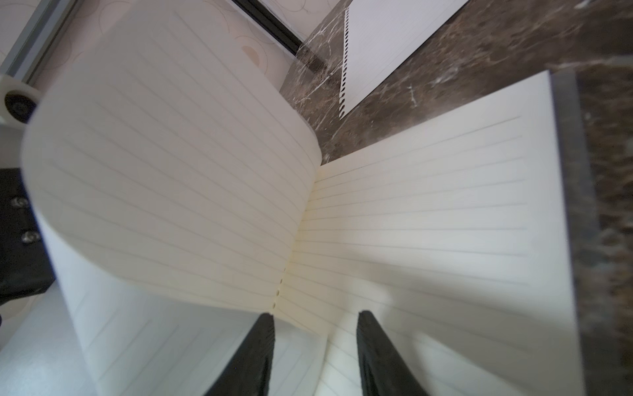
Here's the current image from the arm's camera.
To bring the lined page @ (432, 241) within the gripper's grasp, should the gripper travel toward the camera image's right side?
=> Yes.
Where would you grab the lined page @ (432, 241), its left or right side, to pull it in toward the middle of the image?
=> Left.
